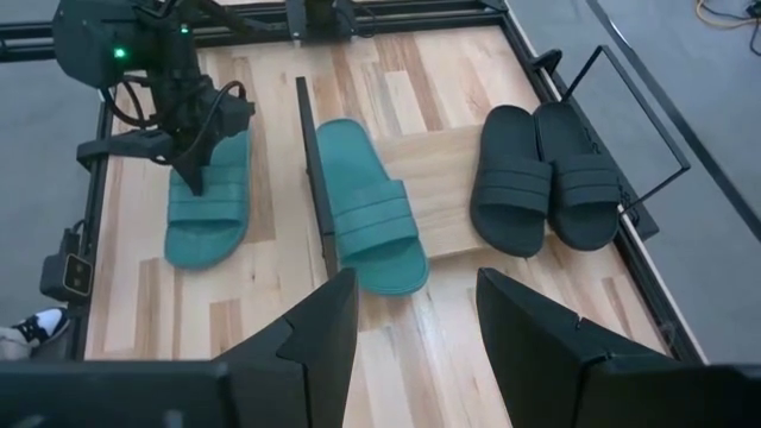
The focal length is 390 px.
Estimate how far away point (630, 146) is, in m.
1.807
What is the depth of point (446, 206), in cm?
53.4
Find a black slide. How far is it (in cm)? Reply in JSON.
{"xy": [514, 177], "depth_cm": 49.8}
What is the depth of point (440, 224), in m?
0.521
